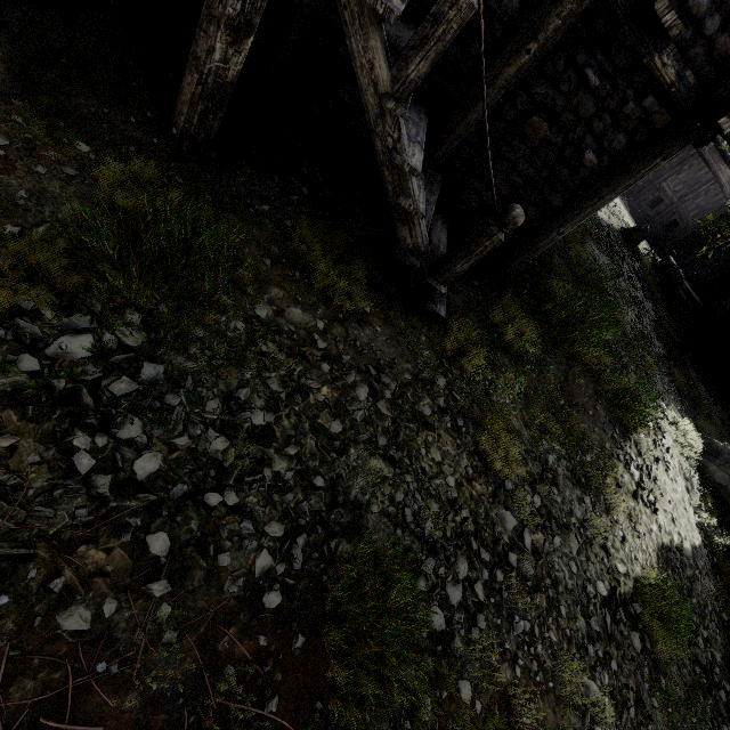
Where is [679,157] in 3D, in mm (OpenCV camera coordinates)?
(23057, -15190, 26781)

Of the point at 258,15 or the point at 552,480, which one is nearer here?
the point at 258,15

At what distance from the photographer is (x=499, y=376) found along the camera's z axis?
612cm

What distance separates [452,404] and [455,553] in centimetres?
186

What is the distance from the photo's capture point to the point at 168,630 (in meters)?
2.20

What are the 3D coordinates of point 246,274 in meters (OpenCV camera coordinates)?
(-1.21, -0.93, 3.75)

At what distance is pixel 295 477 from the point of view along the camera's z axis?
10.6 feet

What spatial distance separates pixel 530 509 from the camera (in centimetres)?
493

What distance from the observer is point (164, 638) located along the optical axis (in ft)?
7.30

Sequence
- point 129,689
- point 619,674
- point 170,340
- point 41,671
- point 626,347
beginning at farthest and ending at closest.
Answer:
point 626,347, point 619,674, point 170,340, point 129,689, point 41,671

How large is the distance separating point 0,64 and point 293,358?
144 inches

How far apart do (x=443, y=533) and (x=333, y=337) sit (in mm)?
2479

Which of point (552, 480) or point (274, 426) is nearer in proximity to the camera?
point (274, 426)

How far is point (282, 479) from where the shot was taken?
3135mm

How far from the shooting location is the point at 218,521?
2703 millimetres

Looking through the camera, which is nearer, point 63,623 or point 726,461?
point 63,623

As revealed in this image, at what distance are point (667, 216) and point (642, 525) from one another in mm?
32832

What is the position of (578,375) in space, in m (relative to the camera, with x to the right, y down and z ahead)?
(4.22, 0.21, 7.20)

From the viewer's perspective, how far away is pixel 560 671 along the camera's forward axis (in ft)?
13.4

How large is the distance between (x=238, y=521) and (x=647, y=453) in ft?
26.8

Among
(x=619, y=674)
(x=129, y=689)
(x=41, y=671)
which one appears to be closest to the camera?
(x=41, y=671)

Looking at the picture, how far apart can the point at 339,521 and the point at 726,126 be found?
21.4 feet

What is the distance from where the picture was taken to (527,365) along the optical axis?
6.44 meters
